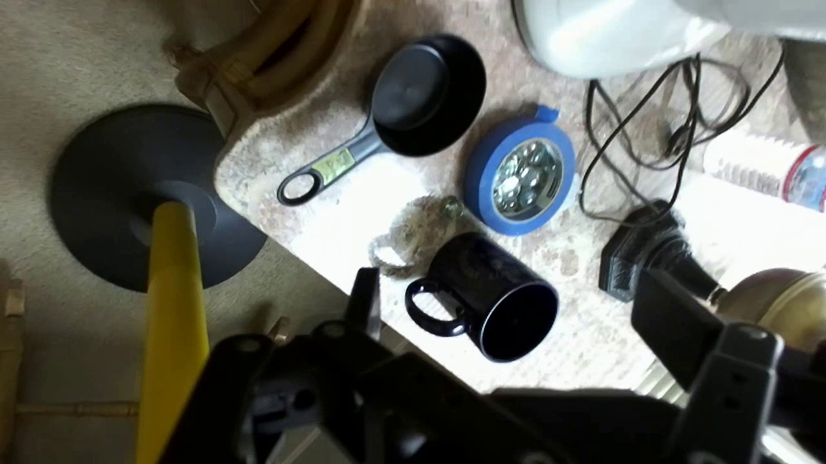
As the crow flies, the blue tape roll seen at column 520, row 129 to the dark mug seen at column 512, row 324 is 17.4 centimeters.
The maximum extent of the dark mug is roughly 11.9 centimeters.
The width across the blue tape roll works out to 11.0 centimeters.
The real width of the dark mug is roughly 8.0 centimeters.
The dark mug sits 43.2 centimeters from the camera.
